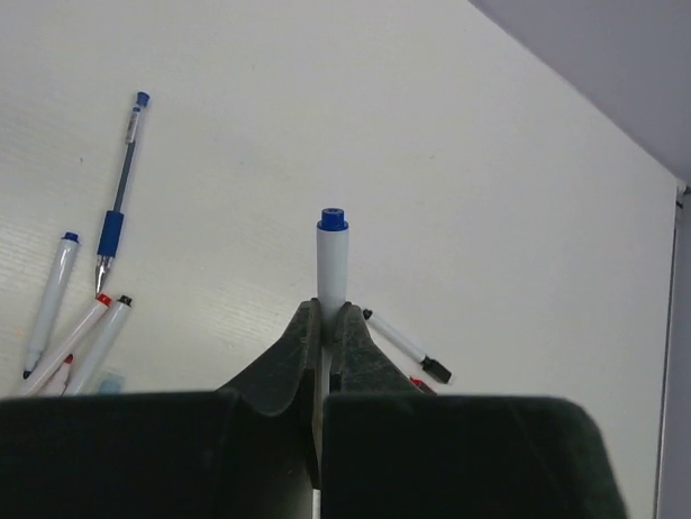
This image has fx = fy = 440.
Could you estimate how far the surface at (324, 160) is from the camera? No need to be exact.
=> ~36 cm
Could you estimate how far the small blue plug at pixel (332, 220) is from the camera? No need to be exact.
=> ~13 cm
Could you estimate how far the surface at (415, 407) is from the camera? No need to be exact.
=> ~3 cm
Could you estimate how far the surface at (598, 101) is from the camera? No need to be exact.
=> ~57 cm
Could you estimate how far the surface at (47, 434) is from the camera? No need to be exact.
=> ~3 cm
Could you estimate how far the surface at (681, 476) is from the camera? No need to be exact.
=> ~59 cm
